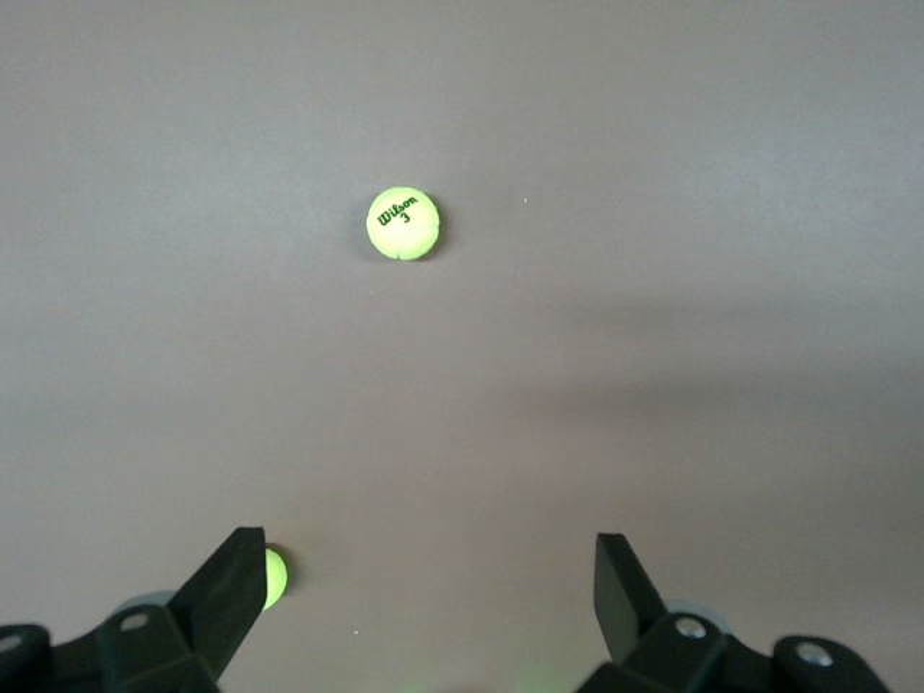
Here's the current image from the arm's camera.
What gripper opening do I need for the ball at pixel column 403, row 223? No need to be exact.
Roughly 0.07 m.
